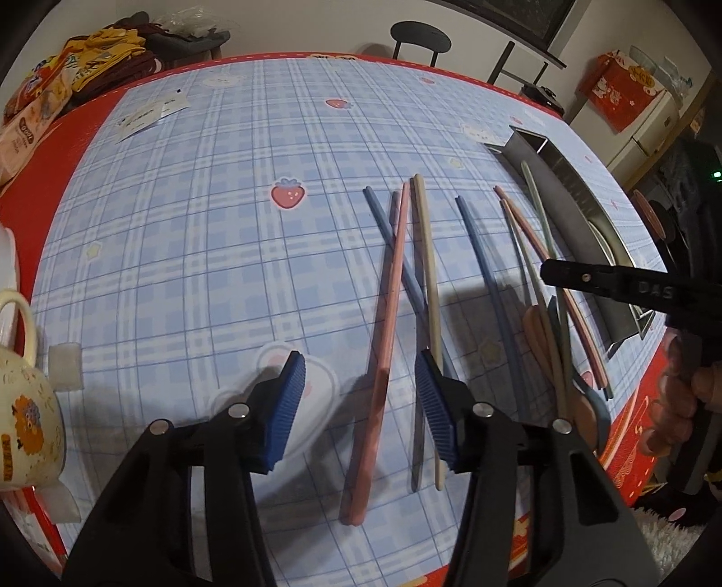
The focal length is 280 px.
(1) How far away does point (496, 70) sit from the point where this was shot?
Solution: 41.5 inches
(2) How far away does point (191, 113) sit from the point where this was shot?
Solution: 8.5 inches
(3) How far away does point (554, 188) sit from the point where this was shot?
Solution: 9.4 inches
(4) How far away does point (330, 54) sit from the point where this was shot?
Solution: 13.9 inches
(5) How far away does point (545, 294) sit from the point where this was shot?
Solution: 8.0 inches
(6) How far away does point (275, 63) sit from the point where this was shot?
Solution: 11.9 inches
